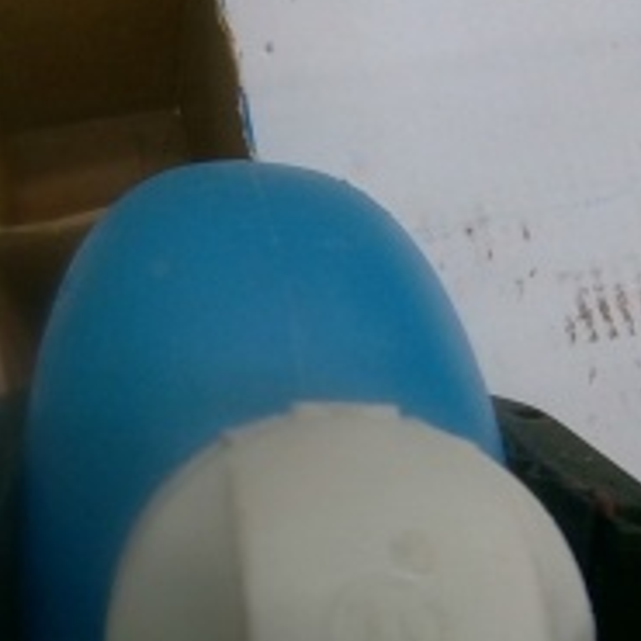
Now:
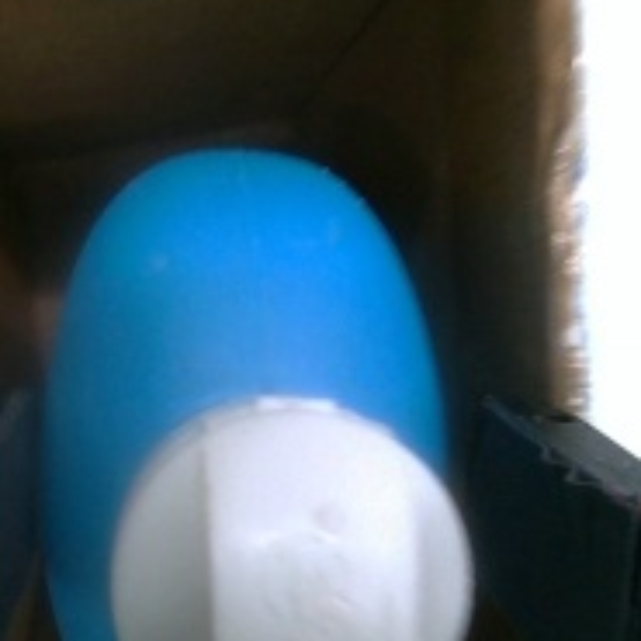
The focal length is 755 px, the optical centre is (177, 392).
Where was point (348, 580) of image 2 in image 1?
moved
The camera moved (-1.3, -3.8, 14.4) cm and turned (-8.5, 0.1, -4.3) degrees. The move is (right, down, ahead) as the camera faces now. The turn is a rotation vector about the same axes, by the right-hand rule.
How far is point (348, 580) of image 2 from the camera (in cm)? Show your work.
In image 1: it moved, so can't triangulate
Estimated depth ≈ 5.1 cm
